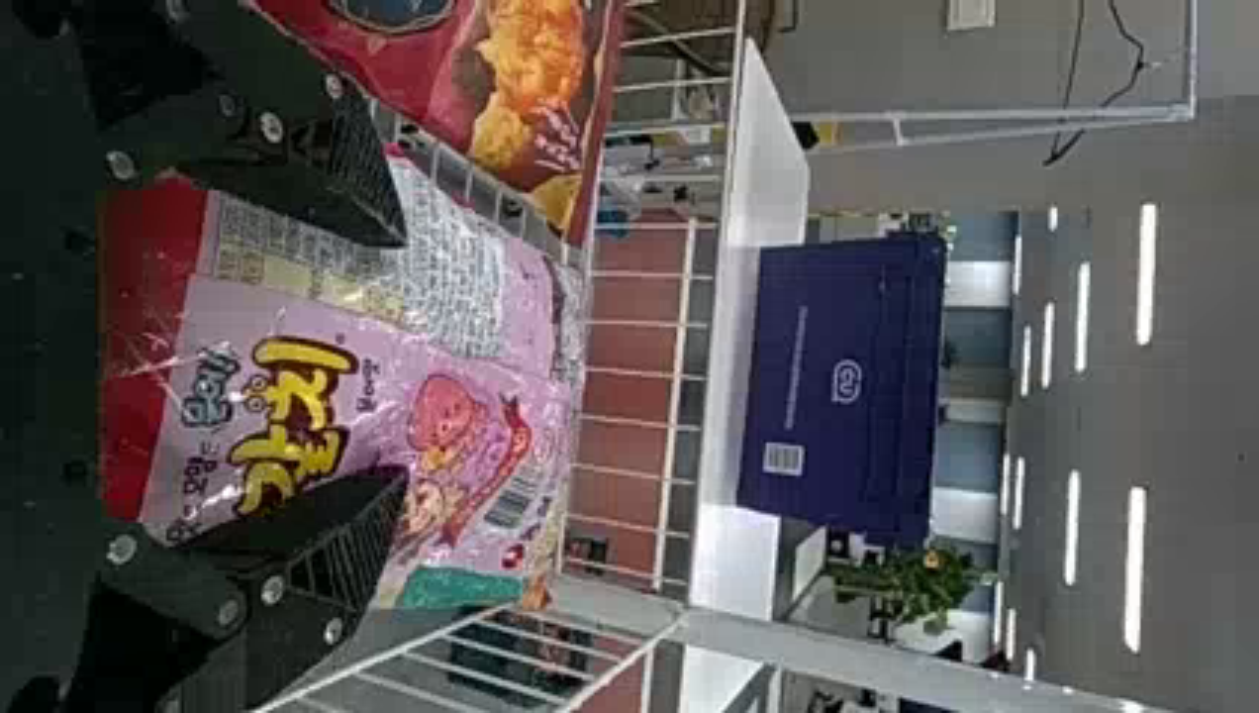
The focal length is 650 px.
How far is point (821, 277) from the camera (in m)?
1.172
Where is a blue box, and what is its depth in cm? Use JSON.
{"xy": [850, 304], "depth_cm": 113.7}
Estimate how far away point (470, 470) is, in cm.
22.4
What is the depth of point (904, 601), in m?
7.676
